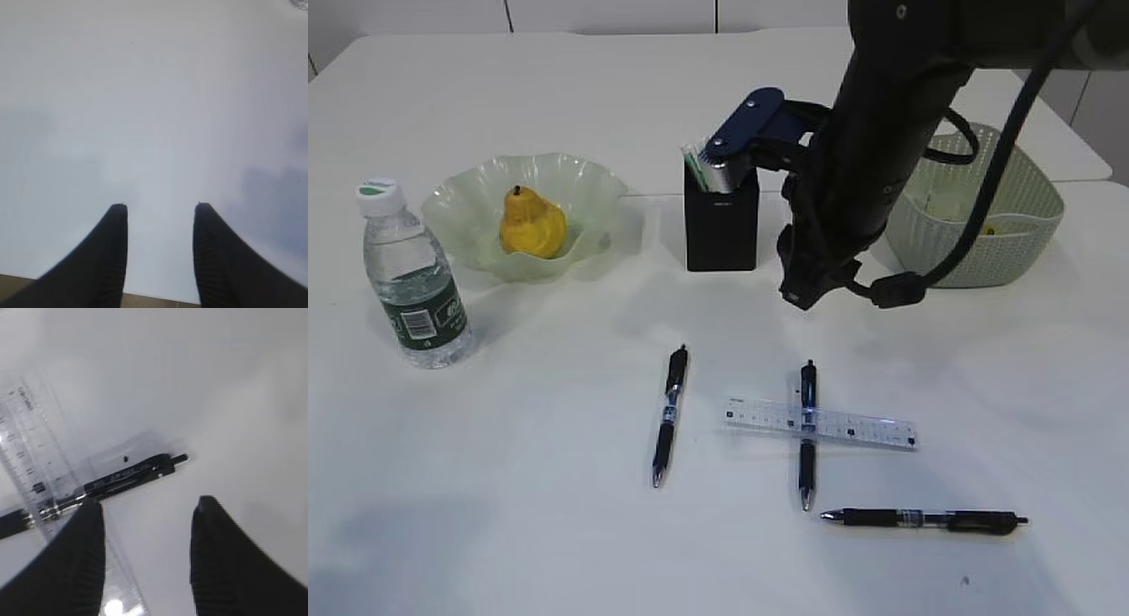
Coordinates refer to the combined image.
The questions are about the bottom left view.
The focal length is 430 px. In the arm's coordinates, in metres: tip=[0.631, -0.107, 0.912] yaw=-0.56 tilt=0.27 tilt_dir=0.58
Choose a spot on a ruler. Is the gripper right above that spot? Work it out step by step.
Ruler: at (22, 441)
Spot straight below the gripper: (116, 428)
Error right in the picture: about -0.048 m
Error up in the picture: about -0.002 m
Picture right, in the arm's axes = (cos(yaw), sin(yaw)) = (cos(-0.56), sin(-0.56)) = (0.847, -0.531)
Picture up, in the arm's axes = (-sin(yaw), cos(yaw)) = (0.531, 0.847)
Move = error right * picture right + error up * picture up = -0.048 * (0.847, -0.531) + (-0.002) * (0.531, 0.847) = (-0.042, 0.024) m
Goal = tip + move = (0.631, -0.107) + (-0.042, 0.024) = (0.589, -0.083) m
Length of the move = sqrt((-0.042)^2 + 0.024^2) = 0.048 m
Lined up (within 0.02 m)? 0.048 >= 0.02, so no
